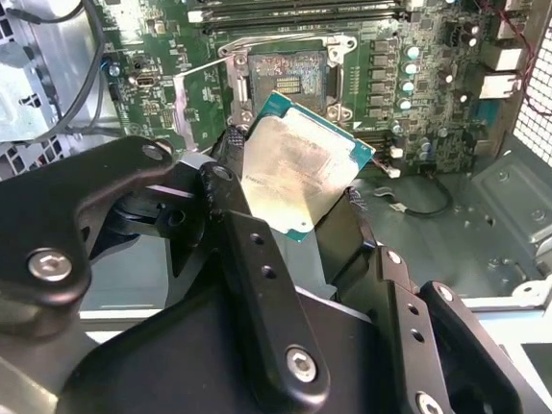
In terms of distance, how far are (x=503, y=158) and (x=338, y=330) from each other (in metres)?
0.26

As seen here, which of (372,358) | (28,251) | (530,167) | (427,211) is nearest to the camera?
(28,251)

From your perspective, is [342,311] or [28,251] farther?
[342,311]

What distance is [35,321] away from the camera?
0.182ft

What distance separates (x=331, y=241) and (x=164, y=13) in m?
0.22

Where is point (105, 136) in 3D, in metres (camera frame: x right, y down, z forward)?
(-0.156, -0.064, 0.342)

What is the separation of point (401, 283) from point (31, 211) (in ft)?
0.30

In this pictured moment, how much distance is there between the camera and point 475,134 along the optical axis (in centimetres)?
31.1

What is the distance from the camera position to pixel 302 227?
15.7 centimetres

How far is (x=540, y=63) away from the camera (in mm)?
249

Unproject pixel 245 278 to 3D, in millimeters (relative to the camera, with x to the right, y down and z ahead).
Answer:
(-6, 14, 74)

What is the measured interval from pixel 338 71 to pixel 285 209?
178 mm

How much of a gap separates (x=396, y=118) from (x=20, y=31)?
0.30 metres

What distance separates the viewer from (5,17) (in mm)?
267

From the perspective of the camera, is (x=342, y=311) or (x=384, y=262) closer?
(x=342, y=311)

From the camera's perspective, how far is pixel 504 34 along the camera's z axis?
263mm

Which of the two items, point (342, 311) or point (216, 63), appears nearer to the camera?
point (342, 311)

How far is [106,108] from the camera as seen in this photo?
32.2 cm

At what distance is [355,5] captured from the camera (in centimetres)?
26.4

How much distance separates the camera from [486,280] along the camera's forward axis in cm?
24.7

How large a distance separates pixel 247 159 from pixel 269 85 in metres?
0.17

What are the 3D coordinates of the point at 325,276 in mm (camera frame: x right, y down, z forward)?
(17, 24, 136)

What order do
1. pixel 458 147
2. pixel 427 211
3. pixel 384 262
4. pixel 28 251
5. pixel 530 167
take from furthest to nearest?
pixel 458 147
pixel 427 211
pixel 530 167
pixel 384 262
pixel 28 251
